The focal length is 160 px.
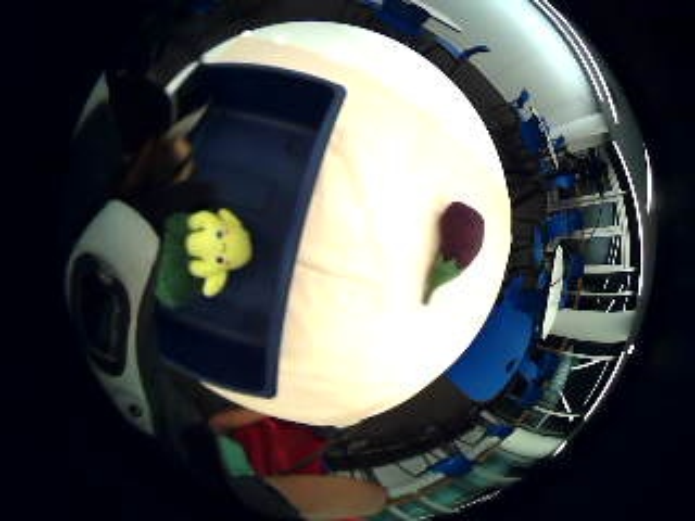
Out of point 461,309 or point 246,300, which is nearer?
point 246,300

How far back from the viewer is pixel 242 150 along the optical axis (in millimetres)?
182

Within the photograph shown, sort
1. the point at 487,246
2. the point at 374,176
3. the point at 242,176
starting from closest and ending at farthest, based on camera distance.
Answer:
the point at 242,176, the point at 374,176, the point at 487,246

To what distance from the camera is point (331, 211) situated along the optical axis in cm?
25.0

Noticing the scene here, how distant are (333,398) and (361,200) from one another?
1.285 ft

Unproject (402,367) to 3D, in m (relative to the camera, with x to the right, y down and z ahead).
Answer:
(0.110, 0.258, 0.302)

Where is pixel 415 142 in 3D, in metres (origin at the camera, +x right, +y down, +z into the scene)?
(0.131, -0.225, 0.286)

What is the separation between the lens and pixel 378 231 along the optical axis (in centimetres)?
27.4

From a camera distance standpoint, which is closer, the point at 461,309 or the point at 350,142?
the point at 350,142

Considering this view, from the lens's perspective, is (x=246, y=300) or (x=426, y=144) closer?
(x=246, y=300)

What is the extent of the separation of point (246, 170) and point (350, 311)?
10.69 inches

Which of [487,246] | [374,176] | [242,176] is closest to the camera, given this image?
[242,176]

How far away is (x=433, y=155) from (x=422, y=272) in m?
0.25

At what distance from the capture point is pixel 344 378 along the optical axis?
267 millimetres

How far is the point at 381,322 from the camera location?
0.28 m

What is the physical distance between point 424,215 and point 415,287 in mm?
141

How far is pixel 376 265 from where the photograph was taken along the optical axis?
277 millimetres

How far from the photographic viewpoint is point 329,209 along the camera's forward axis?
249mm

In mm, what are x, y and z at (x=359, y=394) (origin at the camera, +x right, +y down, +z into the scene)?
(14, 306, 277)

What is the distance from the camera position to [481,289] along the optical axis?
369mm

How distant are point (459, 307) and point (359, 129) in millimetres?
446

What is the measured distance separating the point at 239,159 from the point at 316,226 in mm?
153

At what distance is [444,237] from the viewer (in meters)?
0.29
